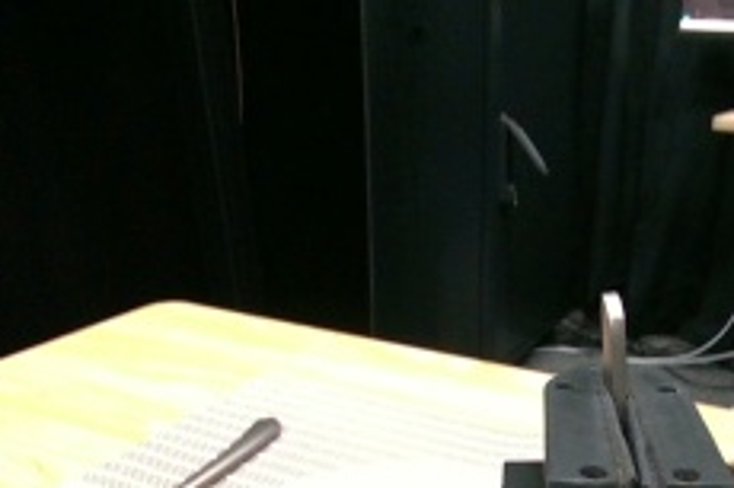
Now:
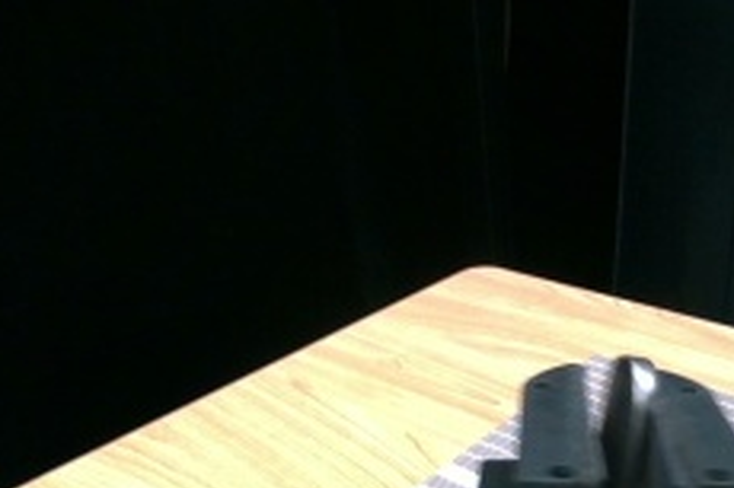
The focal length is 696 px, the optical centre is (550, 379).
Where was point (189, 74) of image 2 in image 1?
out of view
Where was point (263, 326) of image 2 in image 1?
out of view
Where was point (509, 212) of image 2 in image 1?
[255, 264]
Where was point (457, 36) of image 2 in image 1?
[185, 86]
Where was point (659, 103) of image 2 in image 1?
[400, 160]
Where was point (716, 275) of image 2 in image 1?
[469, 322]
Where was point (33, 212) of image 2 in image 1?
out of view
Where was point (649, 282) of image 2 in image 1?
[406, 331]
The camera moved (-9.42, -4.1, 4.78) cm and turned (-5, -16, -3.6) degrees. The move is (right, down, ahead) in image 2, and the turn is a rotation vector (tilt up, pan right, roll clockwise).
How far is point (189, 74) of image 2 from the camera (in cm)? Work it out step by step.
In image 1: out of view, so can't triangulate
Depth ≈ 105.8 cm
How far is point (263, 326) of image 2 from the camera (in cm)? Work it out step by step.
In image 1: out of view, so can't triangulate
Depth ≈ 129.1 cm
